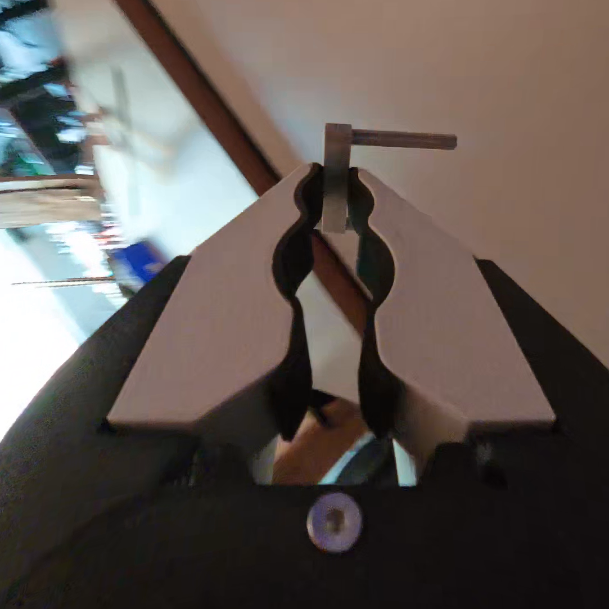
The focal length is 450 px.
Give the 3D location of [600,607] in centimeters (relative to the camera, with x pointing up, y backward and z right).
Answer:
(-2.8, -4.9, 2.9)

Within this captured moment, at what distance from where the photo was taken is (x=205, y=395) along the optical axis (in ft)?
0.24

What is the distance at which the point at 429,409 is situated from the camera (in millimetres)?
70

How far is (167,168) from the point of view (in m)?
0.73

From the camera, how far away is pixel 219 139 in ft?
1.56

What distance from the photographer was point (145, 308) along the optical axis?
0.286ft

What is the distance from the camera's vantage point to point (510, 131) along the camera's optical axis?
217 millimetres

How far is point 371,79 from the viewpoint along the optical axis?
0.884 feet

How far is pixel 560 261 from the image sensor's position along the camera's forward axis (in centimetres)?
25.3

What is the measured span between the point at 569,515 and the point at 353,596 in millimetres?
28

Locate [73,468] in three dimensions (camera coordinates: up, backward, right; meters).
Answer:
(-0.020, -0.067, -0.029)

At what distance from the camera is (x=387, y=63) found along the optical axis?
9.85 inches

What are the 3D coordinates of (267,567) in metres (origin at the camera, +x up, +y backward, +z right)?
(-0.026, -0.054, -0.003)
